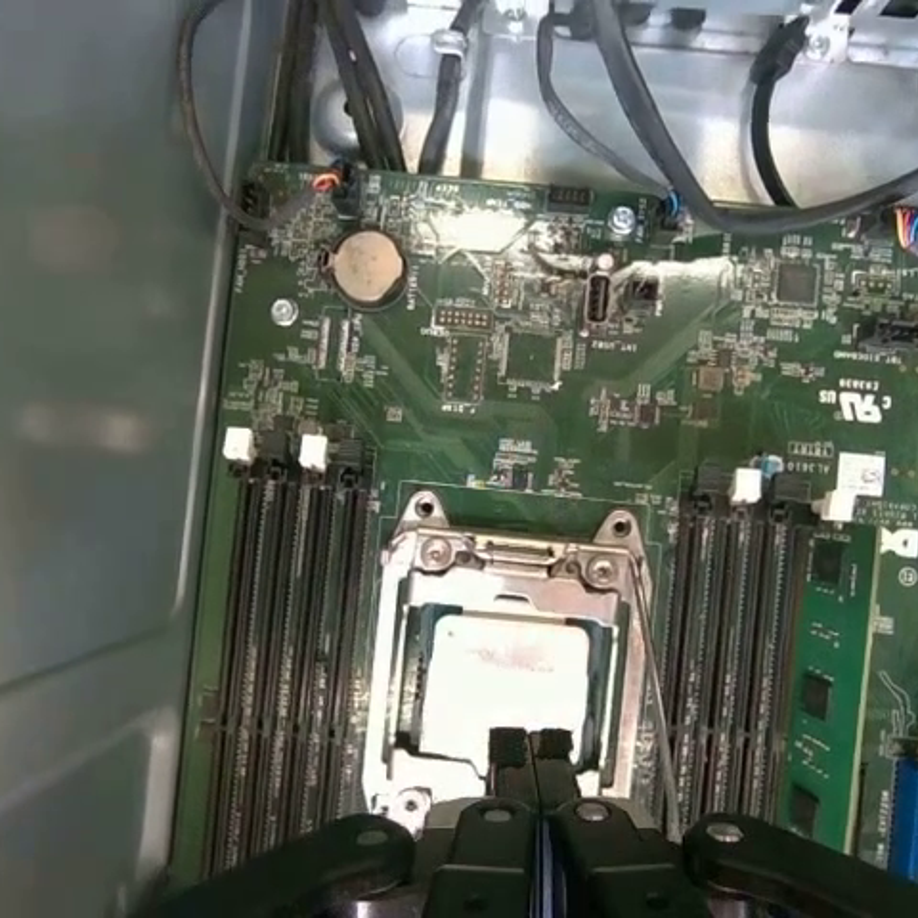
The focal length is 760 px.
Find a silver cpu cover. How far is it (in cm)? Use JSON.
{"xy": [503, 630], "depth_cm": 20.7}
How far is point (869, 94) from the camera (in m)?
0.233
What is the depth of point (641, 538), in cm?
21.5
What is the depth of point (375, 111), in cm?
23.0
